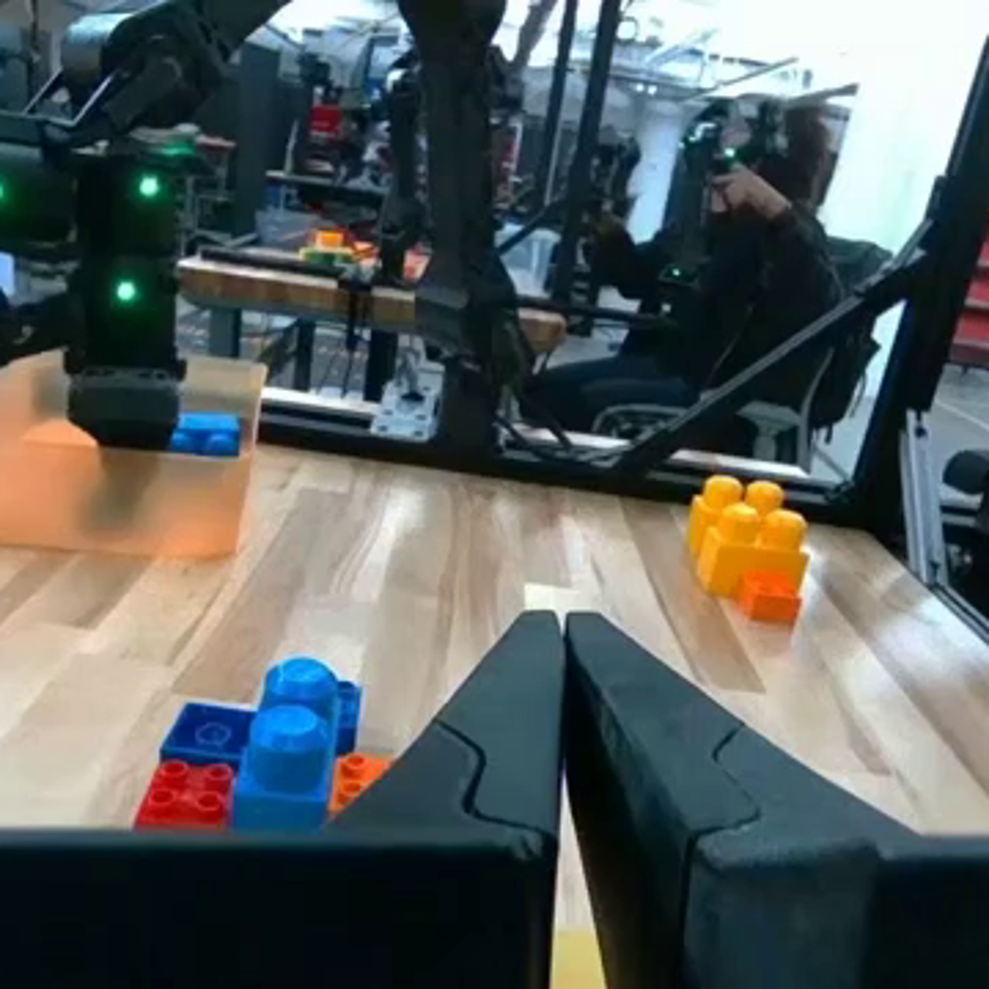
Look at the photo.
distance from fingertips to the small blue block at pixel (x=300, y=685) ... 227 mm.
